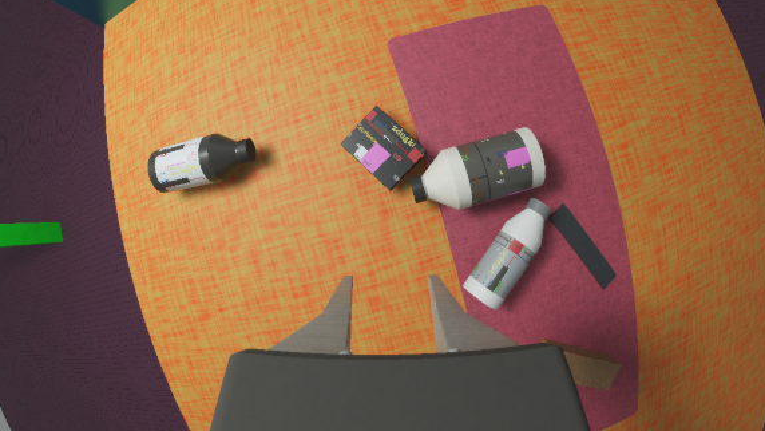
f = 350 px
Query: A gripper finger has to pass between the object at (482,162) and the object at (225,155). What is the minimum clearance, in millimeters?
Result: 193
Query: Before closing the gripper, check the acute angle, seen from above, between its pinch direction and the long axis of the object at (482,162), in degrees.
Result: 15
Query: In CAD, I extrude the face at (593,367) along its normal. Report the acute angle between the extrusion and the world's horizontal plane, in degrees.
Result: 89
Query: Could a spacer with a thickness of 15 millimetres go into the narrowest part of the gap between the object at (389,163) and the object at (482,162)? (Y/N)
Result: N.
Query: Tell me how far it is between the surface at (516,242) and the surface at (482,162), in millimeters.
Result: 97
